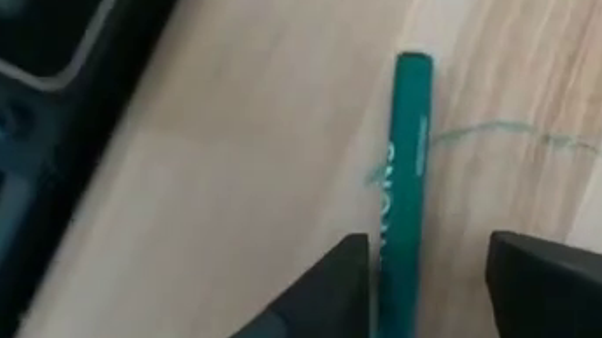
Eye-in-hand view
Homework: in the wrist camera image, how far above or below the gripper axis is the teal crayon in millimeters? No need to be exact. Should be 24 mm up.
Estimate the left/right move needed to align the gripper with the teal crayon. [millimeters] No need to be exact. Probably 6 mm to the left.
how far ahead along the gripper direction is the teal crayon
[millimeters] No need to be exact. Still 7 mm.
